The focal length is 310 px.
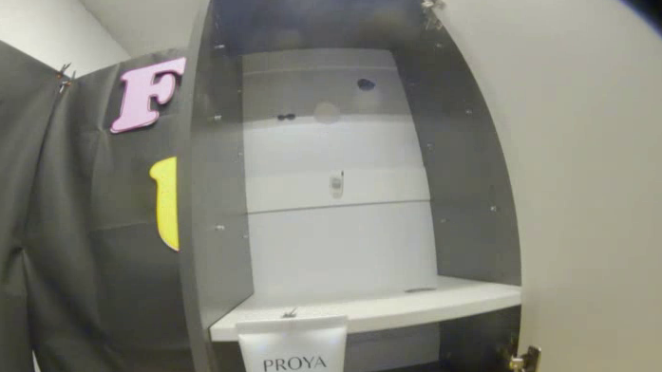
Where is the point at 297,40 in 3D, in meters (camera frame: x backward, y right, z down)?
(-0.668, -0.067, -0.415)

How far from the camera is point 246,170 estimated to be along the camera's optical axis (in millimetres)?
590

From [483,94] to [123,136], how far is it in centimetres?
98.2

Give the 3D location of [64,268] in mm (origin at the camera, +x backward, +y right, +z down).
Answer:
(-617, -799, 228)

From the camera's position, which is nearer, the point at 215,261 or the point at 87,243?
the point at 215,261

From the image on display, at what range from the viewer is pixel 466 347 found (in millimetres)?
393

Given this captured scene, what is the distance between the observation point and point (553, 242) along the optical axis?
24.5cm

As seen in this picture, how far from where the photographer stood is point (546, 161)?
0.258m

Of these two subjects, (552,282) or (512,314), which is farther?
(512,314)

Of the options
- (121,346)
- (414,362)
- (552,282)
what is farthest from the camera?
(121,346)

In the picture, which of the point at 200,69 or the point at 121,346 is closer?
the point at 200,69

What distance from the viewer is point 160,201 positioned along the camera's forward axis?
0.748 metres

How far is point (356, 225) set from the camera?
57.0 centimetres

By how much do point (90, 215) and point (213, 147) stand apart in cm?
67.5

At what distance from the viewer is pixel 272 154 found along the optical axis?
0.606 metres

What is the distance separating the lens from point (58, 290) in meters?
0.586

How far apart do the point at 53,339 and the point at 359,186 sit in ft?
3.433

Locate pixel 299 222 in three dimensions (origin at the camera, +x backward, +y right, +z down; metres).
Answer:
(-0.563, -0.059, 0.078)

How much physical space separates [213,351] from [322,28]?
0.724 metres

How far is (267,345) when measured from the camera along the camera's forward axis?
0.360 feet

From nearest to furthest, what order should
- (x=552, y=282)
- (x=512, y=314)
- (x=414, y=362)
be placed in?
(x=552, y=282) → (x=512, y=314) → (x=414, y=362)

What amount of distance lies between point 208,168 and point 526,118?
1.208 feet

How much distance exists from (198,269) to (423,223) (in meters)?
0.453
